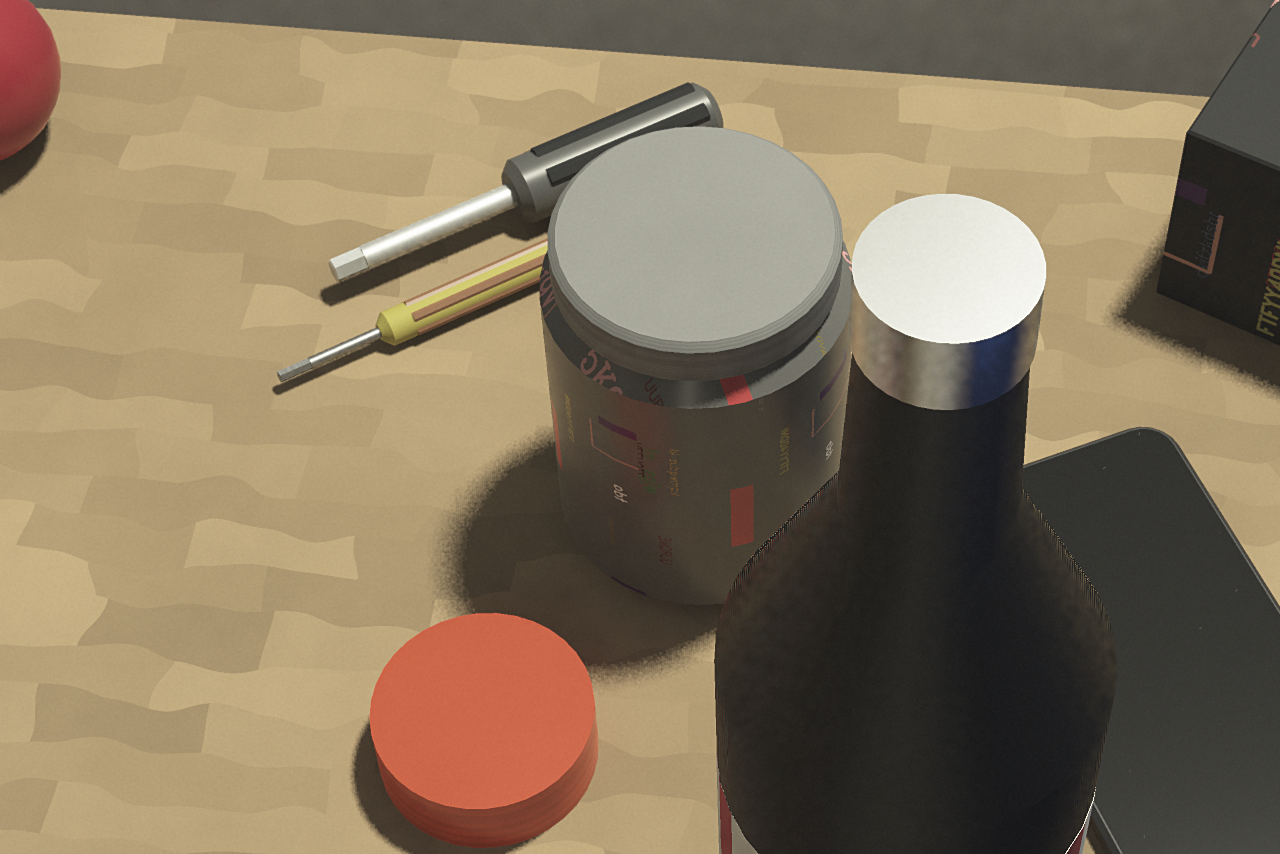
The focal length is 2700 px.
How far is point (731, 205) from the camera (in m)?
0.671
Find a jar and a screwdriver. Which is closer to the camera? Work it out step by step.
Jar: at (693, 353), depth ≈ 64.7 cm
Screwdriver: at (540, 175), depth ≈ 80.6 cm
Comparison: 64.7 < 80.6
Closer: jar
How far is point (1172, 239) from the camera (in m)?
0.775
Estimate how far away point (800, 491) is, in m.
0.705
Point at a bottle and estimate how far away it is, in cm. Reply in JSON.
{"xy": [919, 585], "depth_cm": 46.1}
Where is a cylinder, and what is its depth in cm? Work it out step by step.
Location: (485, 730)
Edge pixels: (375, 748), (595, 712)
Size in pixels = √((595 - 375)² + (748 - 712)²) = 223 px
Real size ≈ 5.7 cm
Distance = focal length × real size / size in pixels = 2700 × 5.7 / 223 = 69.0 cm
